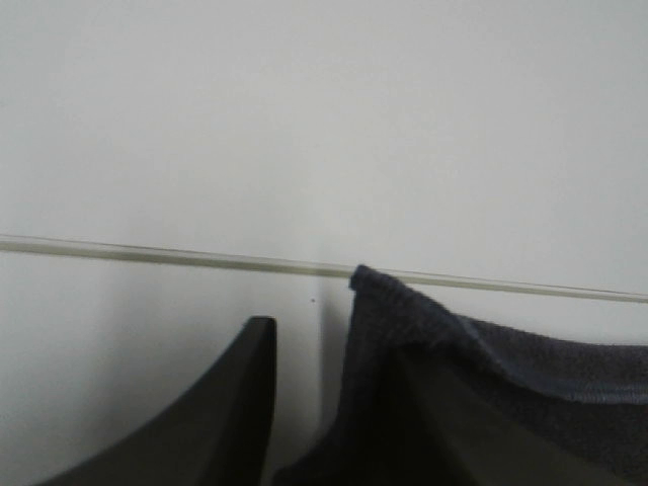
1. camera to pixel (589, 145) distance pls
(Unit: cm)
26.3 centimeters
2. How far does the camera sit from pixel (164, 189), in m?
0.157 meters
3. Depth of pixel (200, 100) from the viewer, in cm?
18.3 centimeters
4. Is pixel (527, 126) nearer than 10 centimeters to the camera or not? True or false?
False
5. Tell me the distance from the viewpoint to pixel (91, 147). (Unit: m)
0.156 meters
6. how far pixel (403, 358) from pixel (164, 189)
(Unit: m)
0.097 meters
